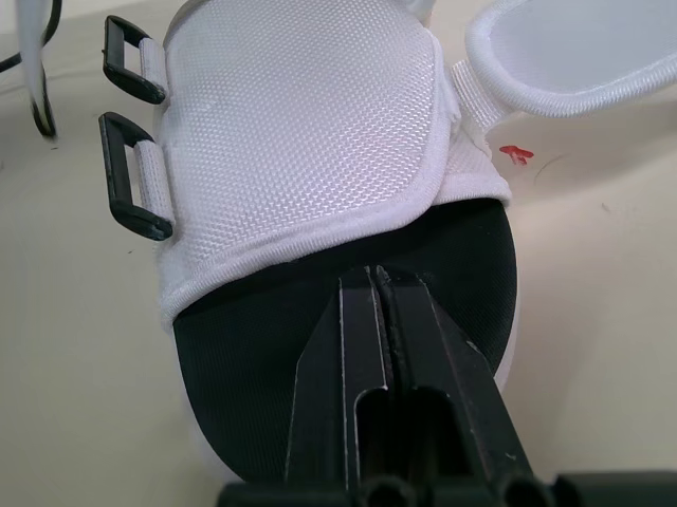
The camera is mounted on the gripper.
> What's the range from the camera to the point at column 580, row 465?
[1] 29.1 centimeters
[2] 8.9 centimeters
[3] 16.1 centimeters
[2] 8.9 centimeters
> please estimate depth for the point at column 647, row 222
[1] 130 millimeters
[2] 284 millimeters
[1] 130 millimeters
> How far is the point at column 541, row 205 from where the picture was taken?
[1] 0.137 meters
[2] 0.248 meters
[1] 0.137 meters
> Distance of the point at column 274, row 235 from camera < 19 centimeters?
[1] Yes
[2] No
[1] Yes
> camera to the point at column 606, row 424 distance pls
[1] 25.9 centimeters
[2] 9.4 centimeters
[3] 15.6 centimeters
[2] 9.4 centimeters
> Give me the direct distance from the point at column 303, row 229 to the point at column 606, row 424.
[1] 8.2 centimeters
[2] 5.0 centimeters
[1] 8.2 centimeters
